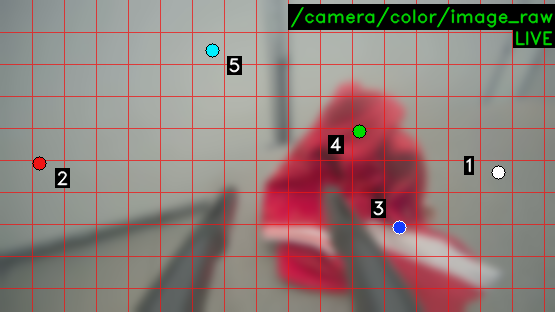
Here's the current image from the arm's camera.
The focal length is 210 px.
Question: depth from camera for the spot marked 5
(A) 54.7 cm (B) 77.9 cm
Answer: (A)

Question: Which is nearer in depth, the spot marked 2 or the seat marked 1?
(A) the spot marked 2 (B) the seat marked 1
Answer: (B)

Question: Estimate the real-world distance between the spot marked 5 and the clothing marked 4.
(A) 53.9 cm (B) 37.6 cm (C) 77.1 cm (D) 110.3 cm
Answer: (A)

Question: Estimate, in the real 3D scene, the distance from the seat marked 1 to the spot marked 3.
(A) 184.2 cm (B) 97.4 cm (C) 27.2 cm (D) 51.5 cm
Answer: (C)

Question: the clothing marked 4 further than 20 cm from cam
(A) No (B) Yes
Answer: (A)

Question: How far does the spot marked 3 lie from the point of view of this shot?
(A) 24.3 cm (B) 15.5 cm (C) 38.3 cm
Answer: (B)

